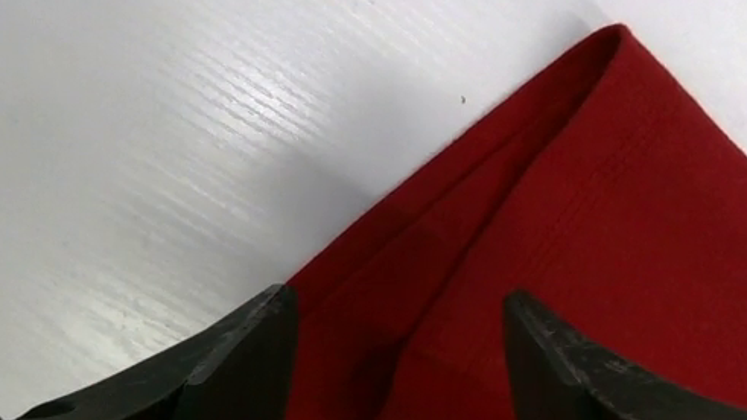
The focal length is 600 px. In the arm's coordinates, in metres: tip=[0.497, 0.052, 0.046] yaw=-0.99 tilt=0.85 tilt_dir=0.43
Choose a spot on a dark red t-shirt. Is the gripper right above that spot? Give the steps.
Dark red t-shirt: pixel (648, 210)
Going straight down, the gripper lands at: (390, 285)
Error right in the image ≈ 0.079 m
Error up in the image ≈ 0.020 m
Image right, in the arm's axes = (cos(yaw), sin(yaw)) = (cos(-0.99), sin(-0.99)) = (0.549, -0.836)
Image up, in the arm's axes = (-sin(yaw), cos(yaw)) = (0.836, 0.549)
Move = error right × image right + error up × image up = 0.079 × (0.549, -0.836) + 0.020 × (0.836, 0.549) = (0.060, -0.055) m
New position = tip + move = (0.497, 0.052) + (0.060, -0.055) = (0.557, -0.003) m
Distance to move = √(0.060² + (-0.055)²) = 0.081 m
Lined up (within 0.02 m)? 0.081 ≥ 0.02, so no
